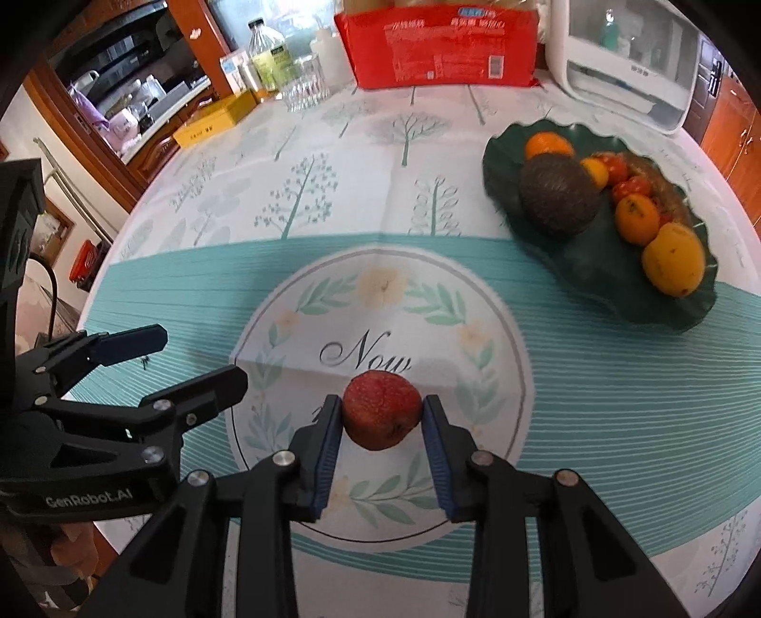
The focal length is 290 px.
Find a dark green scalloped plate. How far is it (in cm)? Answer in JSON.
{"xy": [600, 266], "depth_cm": 16.3}
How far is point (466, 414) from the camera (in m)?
0.154
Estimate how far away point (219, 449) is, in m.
0.173
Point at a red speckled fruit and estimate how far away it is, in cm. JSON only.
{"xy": [381, 404], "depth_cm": 10.5}
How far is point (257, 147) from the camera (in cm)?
33.4
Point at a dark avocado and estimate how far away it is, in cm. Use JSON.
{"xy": [561, 200], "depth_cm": 14.1}
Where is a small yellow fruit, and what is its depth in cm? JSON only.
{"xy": [595, 168], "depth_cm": 16.6}
